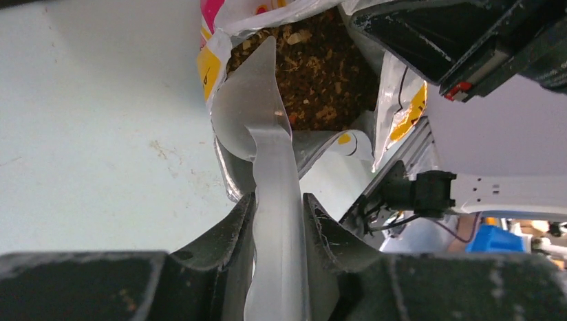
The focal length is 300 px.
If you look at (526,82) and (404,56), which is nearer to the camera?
(404,56)

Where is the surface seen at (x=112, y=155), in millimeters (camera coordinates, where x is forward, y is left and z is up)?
(298, 172, 5)

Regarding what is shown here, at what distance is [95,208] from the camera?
0.933 feet

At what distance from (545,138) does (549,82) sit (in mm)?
660

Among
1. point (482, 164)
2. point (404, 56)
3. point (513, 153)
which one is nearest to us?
point (404, 56)

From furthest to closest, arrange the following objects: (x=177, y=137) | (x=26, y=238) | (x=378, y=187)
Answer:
1. (x=378, y=187)
2. (x=177, y=137)
3. (x=26, y=238)

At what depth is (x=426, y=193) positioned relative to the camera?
1.751 ft

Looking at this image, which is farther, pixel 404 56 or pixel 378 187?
pixel 378 187

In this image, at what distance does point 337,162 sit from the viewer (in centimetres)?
54.1

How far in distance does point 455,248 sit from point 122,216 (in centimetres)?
87.1

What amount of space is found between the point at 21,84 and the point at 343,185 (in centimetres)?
46.2

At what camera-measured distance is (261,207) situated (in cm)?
12.9

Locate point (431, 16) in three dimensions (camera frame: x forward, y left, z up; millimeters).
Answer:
(184, -93, 91)

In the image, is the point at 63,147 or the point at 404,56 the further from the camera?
the point at 63,147

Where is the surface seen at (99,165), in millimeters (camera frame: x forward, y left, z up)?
(289, 180, -5)

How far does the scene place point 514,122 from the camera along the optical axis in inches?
27.19

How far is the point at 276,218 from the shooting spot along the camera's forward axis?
125 millimetres

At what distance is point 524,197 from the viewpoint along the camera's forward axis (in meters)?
0.43

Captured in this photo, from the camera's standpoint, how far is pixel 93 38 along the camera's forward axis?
0.29 m

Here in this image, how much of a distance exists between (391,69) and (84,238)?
0.31m

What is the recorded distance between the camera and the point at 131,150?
1.017ft

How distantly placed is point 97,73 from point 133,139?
0.07m

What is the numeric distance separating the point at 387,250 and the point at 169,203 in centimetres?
48.6
